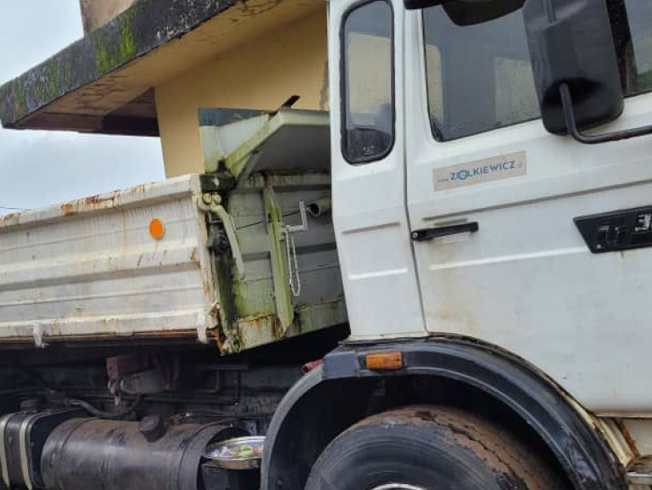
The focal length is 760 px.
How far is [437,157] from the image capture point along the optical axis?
2582mm

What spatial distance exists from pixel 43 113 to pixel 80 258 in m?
4.36

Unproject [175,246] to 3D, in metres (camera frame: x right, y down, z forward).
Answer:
(-0.65, 0.01, 3.22)

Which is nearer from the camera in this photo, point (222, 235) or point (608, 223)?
point (608, 223)

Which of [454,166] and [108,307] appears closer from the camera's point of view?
[454,166]

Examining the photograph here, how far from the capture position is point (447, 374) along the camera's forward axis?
2.52m

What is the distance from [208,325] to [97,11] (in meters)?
6.27

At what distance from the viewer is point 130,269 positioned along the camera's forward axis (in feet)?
11.1

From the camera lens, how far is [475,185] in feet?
8.20

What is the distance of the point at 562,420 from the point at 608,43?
1066 mm

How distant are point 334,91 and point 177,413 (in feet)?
6.76

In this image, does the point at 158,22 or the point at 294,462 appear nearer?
the point at 294,462

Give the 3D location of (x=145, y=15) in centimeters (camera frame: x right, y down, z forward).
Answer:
(-145, -183, 608)

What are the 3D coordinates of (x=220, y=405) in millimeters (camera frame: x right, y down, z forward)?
(-552, 843, 3903)

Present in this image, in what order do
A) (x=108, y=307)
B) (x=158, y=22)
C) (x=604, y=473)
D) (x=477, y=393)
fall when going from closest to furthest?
1. (x=604, y=473)
2. (x=477, y=393)
3. (x=108, y=307)
4. (x=158, y=22)

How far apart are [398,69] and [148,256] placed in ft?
4.54

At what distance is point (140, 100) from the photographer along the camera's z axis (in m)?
7.56

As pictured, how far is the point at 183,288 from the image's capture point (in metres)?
3.21

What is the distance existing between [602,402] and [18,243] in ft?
9.90

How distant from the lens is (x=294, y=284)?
3424 mm

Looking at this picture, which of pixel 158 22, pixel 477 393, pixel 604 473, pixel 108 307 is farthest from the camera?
pixel 158 22

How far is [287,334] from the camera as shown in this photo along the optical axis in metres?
3.40

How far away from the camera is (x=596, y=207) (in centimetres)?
230
